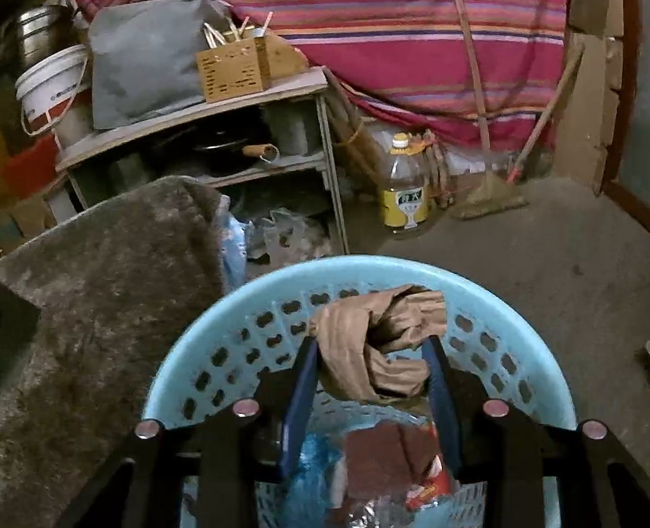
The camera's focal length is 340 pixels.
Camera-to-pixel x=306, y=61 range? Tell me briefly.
It's about 83.0 centimetres away.
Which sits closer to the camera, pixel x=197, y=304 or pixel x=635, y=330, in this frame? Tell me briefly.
Pixel x=197, y=304 is closer.
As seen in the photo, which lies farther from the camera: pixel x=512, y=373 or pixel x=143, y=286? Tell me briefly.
Pixel x=143, y=286, it's more distant.
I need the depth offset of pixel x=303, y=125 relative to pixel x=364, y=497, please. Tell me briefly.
Pixel x=303, y=125 sits 50.6 centimetres further back.
